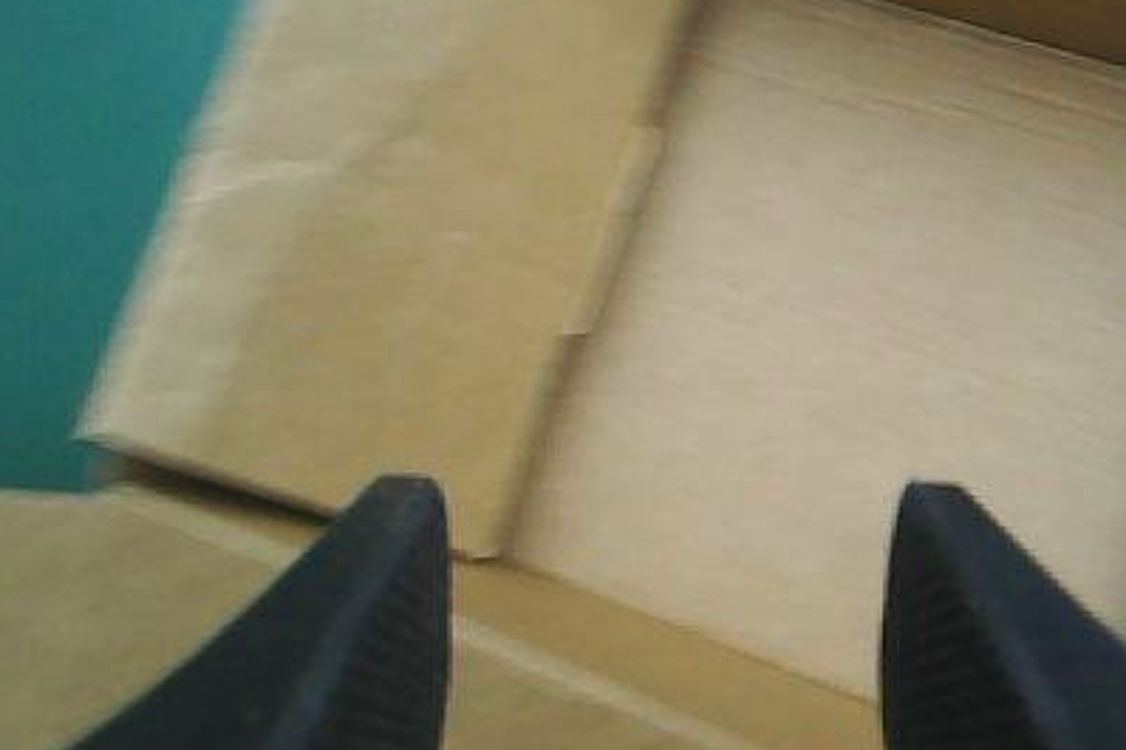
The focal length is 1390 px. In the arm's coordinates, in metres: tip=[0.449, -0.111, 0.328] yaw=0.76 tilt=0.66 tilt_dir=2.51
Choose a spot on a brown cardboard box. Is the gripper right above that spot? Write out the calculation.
Brown cardboard box: at (935, 304)
Where the gripper would land: (779, 607)
Gap right in the image ≈ 0.043 m
Gap up in the image ≈ 0.078 m
Image right, in the arm's axes = (cos(yaw), sin(yaw)) = (cos(0.76), sin(0.76)) = (0.725, 0.689)
Image up, in the arm's axes = (-sin(yaw), cos(yaw)) = (-0.689, 0.725)
Move = gap right × image right + gap up × image up = 0.043 × (0.725, 0.689) + 0.078 × (-0.689, 0.725) = (-0.023, 0.086) m
Goal = tip + move = (0.449, -0.111) + (-0.023, 0.086) = (0.426, -0.025) m
Distance to move = √((-0.023)² + 0.086²) = 0.089 m
Lined up (within 0.02 m)? 0.089 ≥ 0.02, so no
